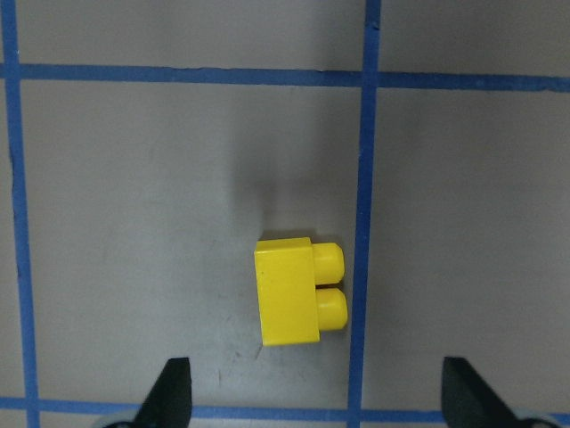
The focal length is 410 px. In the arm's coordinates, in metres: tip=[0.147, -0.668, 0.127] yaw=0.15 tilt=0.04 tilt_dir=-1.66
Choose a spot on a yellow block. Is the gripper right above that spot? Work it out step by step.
Yellow block: at (296, 309)
Spot straight below the gripper: (308, 284)
Gap right in the picture: about -0.009 m
Gap up in the picture: about -0.017 m
Picture right, in the arm's axes = (cos(yaw), sin(yaw)) = (cos(0.15), sin(0.15)) = (0.989, 0.149)
Picture up, in the arm's axes = (-sin(yaw), cos(yaw)) = (-0.149, 0.989)
Move = gap right * picture right + gap up * picture up = -0.009 * (0.989, 0.149) + (-0.017) * (-0.149, 0.989) = (-0.006, -0.018) m
Target = tip + move = (0.147, -0.668) + (-0.006, -0.018) = (0.141, -0.686) m
Length of the move = sqrt((-0.006)^2 + (-0.018)^2) = 0.019 m
Lined up (within 0.02 m)? 0.019 < 0.02, so yes
